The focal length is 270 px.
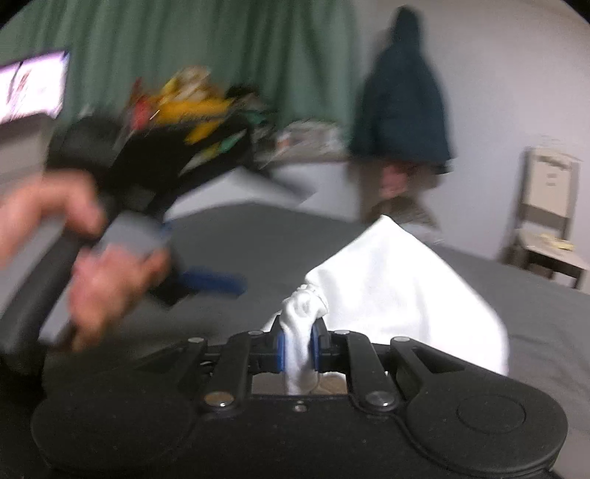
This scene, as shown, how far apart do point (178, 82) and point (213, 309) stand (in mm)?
930

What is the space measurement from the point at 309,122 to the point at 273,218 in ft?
2.509

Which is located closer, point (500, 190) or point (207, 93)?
point (207, 93)

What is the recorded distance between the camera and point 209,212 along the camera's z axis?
2.313 ft

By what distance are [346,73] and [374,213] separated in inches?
33.31

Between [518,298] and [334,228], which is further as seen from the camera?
[334,228]

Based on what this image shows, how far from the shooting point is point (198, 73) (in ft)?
2.749

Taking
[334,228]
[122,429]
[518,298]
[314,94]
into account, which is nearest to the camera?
[122,429]

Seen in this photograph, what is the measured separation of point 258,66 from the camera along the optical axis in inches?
48.34

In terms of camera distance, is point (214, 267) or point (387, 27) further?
point (387, 27)

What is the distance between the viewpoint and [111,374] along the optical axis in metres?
0.058

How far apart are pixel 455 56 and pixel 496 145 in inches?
22.49

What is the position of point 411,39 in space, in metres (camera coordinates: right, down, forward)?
(0.564, -1.097, 0.978)

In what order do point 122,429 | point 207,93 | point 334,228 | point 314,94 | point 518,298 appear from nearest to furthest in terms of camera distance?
1. point 122,429
2. point 518,298
3. point 334,228
4. point 207,93
5. point 314,94

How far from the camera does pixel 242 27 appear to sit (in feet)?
3.539

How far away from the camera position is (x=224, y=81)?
45.78 inches

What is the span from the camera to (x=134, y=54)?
727 millimetres

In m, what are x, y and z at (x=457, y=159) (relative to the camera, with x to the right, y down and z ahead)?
(0.903, -0.556, 1.317)

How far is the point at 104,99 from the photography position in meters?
0.726

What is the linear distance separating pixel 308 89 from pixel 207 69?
0.512m

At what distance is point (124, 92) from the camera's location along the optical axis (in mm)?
773

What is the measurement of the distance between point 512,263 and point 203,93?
1.763 metres

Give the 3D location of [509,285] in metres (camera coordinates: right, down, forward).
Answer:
(0.408, 0.057, 0.417)
